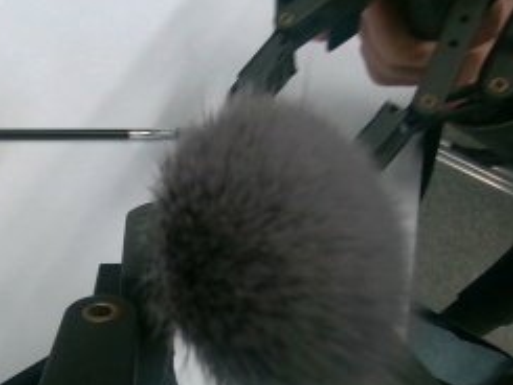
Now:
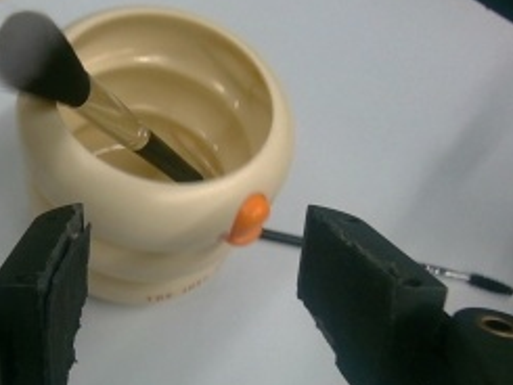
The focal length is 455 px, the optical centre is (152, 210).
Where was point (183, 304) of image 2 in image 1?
out of view
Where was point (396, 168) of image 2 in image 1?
[105, 61]
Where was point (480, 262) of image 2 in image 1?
[186, 121]
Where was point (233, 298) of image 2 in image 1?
out of view
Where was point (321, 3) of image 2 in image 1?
out of view
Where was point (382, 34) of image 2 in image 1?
out of view
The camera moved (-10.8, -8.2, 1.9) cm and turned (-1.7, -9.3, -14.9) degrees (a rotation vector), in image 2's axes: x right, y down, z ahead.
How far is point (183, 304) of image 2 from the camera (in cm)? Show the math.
Same point in image 1: out of view, so can't triangulate
Estimated depth ≈ 22.2 cm
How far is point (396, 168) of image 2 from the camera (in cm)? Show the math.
Same point in image 1: (105, 61)
Lens distortion: small
Corrected for the turn = (105, 61) rotated by (1.7, 9.3, 14.9) degrees = (220, 48)
Disparity in x = 220 − 396 = -176 px
Pixels from centre = 220 − 152 = 68 px
Depth = (focal length × move right − pixels from centre × move ahead) ÷ disparity = (455 × (-10.8) − 68 × 1.9) ÷ (-176) = (-4914 − 129.2) ÷ (-176) = -5043.2 ÷ (-176) = 28.7 cm
